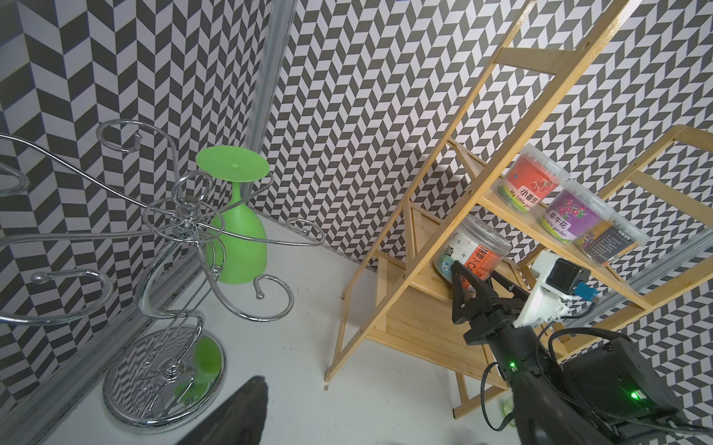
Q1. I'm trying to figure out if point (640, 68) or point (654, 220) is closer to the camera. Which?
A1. point (640, 68)

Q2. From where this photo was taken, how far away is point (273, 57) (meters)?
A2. roughly 0.520 m

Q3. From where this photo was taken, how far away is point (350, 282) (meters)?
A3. roughly 0.643 m

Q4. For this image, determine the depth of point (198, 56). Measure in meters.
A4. roughly 0.365 m

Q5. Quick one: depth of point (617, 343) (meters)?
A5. roughly 0.223 m

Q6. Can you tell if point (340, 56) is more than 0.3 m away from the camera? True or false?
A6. true

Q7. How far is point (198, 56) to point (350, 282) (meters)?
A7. roughly 0.491 m

